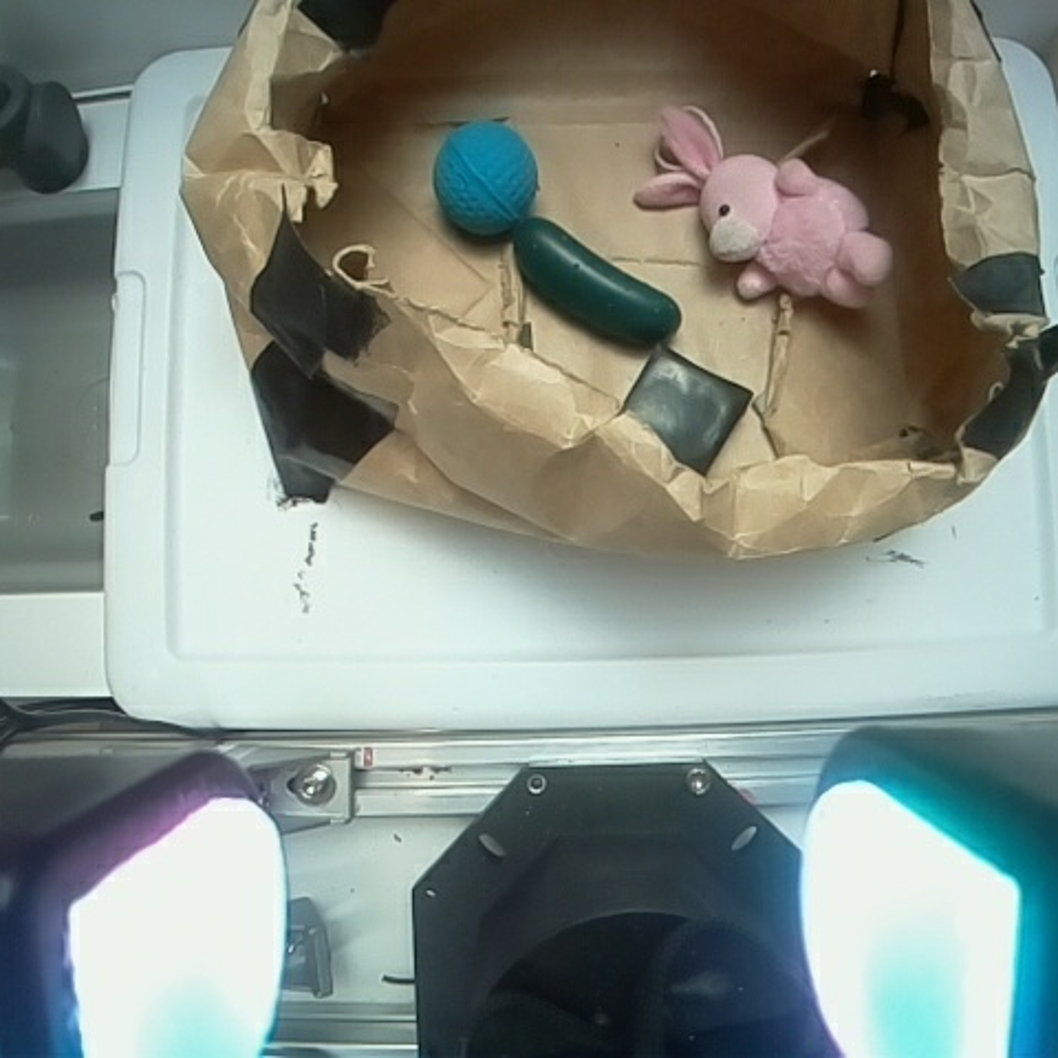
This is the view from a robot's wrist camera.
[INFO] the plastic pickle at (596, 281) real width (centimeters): 3
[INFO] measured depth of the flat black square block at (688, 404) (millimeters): 275
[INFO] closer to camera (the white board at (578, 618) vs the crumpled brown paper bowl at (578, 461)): crumpled brown paper bowl
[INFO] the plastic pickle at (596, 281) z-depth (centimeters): 28
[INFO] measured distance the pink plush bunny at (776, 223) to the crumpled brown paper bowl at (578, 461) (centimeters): 15
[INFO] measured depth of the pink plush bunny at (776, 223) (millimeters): 268
